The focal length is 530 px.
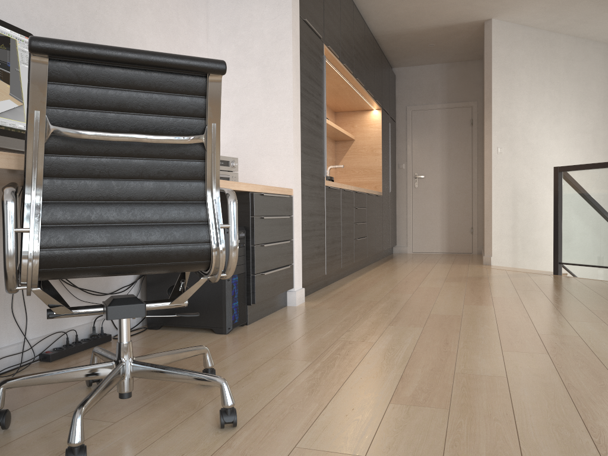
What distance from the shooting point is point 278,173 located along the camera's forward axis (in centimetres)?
338

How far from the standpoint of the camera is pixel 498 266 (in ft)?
18.7

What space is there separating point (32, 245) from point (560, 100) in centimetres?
643

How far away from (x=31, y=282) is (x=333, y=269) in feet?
10.4

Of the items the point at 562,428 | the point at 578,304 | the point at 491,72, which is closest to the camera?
the point at 562,428

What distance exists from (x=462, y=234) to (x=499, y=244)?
1.58m

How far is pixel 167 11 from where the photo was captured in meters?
3.06

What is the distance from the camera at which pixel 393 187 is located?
24.4ft

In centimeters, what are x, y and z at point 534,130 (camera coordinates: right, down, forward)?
(265, -113, 607)

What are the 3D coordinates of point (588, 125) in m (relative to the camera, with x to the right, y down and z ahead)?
(3.52, -1.27, 6.51)

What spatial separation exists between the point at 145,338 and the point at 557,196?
3960 mm

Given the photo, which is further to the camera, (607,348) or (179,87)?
(607,348)

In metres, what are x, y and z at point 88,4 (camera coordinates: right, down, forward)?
(-1.00, -1.03, 2.43)

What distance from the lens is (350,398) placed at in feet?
5.51

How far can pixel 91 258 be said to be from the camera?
1348 mm

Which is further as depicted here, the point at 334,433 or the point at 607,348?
the point at 607,348

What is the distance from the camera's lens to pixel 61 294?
2275 mm

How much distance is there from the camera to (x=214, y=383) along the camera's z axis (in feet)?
4.71

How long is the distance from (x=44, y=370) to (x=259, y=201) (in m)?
1.31

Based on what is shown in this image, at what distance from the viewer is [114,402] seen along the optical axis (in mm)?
1658

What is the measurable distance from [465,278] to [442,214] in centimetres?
292

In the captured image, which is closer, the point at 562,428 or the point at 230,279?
the point at 562,428

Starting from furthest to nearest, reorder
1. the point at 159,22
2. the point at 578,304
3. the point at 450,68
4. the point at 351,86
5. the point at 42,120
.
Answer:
1. the point at 450,68
2. the point at 351,86
3. the point at 578,304
4. the point at 159,22
5. the point at 42,120
